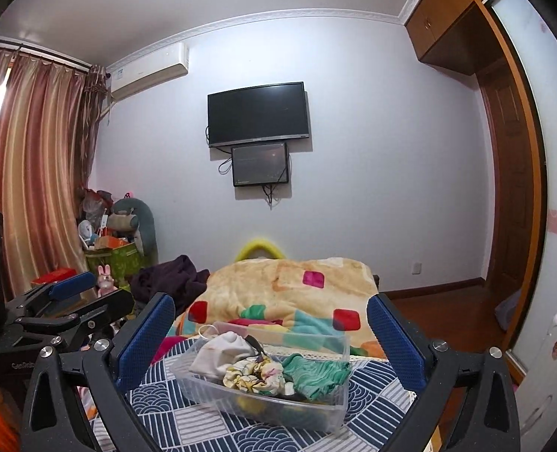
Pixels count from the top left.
- pixel [285, 395] to pixel [314, 37] straight line (m): 2.13
- pixel [212, 129] to pixel [343, 86] straight line (m): 1.03
- pixel [187, 166] to pixel [366, 130] straight line (m): 1.38
- pixel [343, 86] depth (m): 1.46
- range to pixel [347, 94] (m): 1.47
- pixel [285, 395] z-depth (m): 0.25
- pixel [212, 129] distance from viewpoint (m): 1.54
